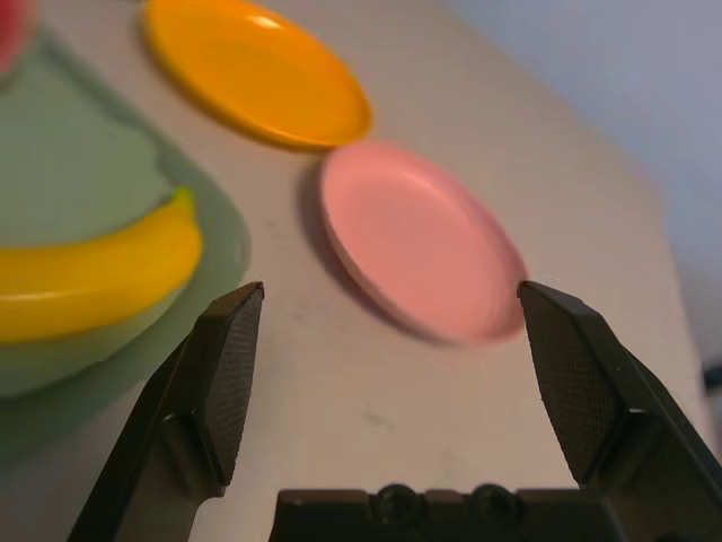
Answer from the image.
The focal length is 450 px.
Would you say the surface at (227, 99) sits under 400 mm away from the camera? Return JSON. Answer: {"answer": true}
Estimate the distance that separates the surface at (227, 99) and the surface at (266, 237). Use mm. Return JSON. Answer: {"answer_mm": 117}
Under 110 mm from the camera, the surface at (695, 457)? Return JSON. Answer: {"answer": true}
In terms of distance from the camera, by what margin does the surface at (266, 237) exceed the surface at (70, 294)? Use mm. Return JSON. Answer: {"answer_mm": 102}
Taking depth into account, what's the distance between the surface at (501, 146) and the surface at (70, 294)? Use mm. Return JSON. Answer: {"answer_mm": 495}
